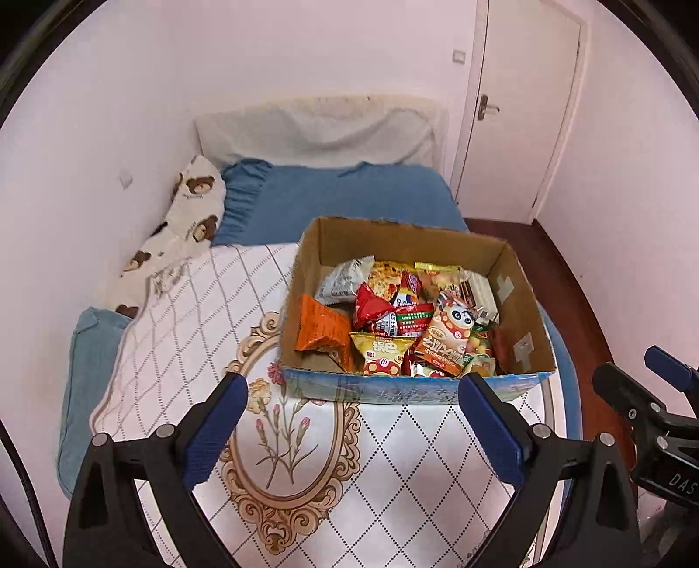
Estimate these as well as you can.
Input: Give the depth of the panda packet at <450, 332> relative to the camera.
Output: 0.342 m.
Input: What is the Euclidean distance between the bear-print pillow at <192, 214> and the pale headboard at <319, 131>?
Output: 0.841 m.
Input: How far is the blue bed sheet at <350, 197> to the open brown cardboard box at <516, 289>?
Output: 1.022 m.
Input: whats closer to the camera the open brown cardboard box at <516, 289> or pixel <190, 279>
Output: The open brown cardboard box at <516, 289>.
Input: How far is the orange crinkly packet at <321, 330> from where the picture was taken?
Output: 0.339 m.
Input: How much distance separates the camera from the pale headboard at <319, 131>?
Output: 1.335 m.
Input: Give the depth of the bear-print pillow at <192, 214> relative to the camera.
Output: 1.099 m.
